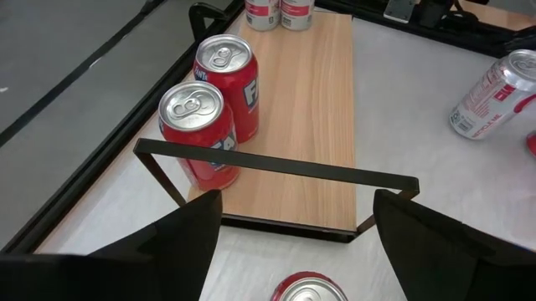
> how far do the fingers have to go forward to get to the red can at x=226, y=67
approximately 0.161 metres
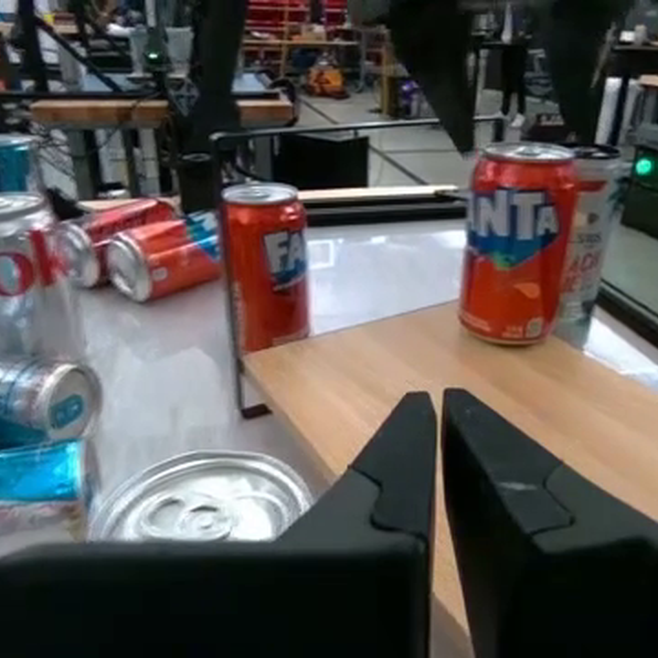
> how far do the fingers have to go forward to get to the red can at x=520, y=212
approximately 0.255 metres
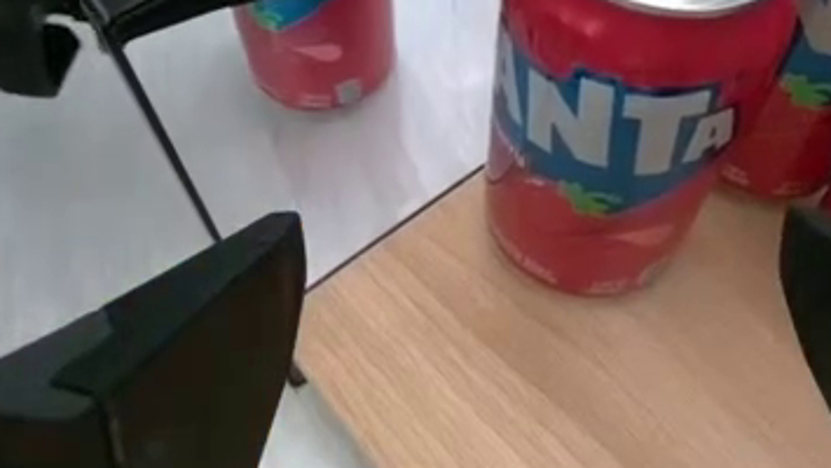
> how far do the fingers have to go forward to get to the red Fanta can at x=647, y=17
approximately 0.051 metres
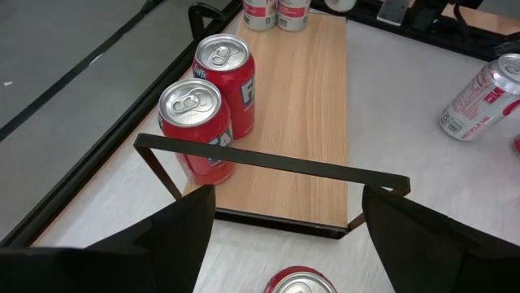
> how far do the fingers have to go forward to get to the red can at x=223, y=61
approximately 0.170 metres
